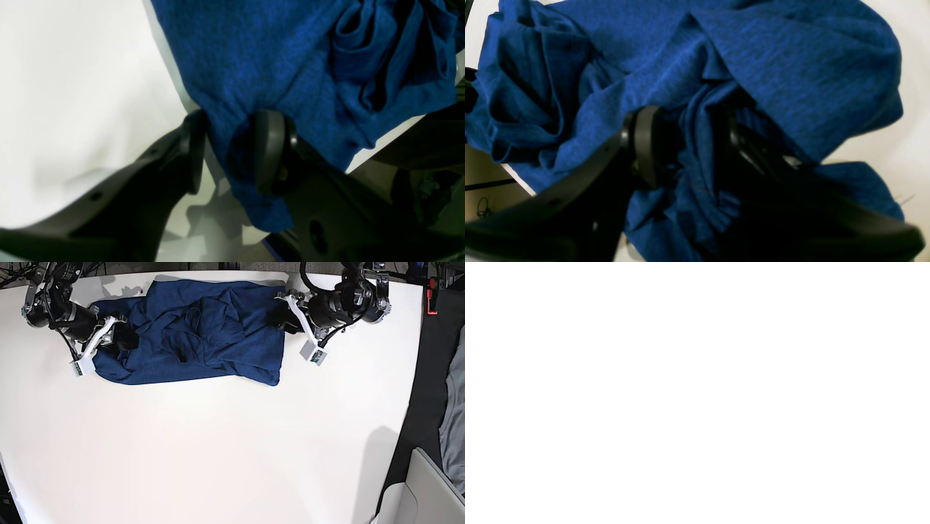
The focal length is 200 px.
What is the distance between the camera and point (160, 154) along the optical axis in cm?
8.1

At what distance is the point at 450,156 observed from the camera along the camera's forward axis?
53.1 cm

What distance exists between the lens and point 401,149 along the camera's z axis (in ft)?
2.177

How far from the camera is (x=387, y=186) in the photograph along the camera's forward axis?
1.314 meters

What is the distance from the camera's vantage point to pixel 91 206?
2.11 inches
